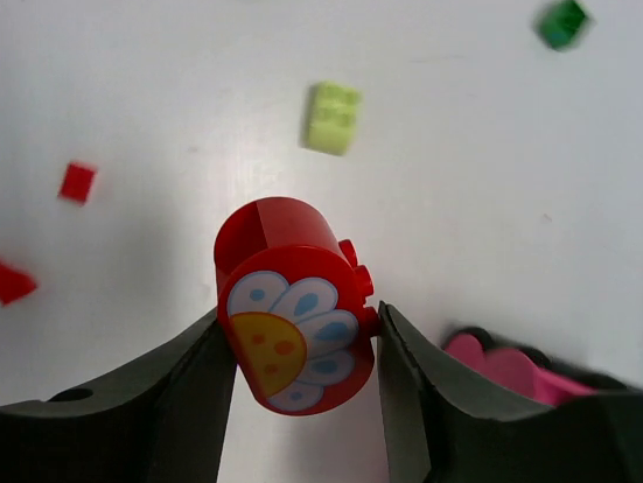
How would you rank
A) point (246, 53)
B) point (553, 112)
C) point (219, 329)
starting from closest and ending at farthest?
1. point (219, 329)
2. point (246, 53)
3. point (553, 112)

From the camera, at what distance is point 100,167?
0.990 ft

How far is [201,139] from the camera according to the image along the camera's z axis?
32.1 centimetres

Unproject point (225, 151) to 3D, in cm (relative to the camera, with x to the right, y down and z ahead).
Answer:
(-6.8, -6.4, 32.7)

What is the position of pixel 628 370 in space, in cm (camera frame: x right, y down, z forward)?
(33.7, 14.1, 48.6)

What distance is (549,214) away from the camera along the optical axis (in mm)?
430

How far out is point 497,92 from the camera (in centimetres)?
40.0

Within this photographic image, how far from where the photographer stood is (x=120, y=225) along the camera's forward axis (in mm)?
308

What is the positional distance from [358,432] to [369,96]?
0.276 m

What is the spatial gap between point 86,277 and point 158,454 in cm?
26.5

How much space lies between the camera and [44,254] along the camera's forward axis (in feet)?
0.966

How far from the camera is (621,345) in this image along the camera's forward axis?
47.9 centimetres

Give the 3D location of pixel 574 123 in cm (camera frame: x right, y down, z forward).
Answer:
(24.0, -11.2, 43.1)

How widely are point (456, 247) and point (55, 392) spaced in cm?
32.7

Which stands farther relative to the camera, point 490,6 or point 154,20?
point 490,6

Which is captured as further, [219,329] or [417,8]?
[417,8]

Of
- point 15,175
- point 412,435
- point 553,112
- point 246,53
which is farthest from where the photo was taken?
point 553,112

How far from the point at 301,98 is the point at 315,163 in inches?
1.91

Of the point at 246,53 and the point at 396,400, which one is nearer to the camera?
the point at 396,400

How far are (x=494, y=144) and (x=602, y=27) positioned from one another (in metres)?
0.166

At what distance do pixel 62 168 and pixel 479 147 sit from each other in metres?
0.322

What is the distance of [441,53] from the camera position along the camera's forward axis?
37.8cm

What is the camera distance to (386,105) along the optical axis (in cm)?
36.6
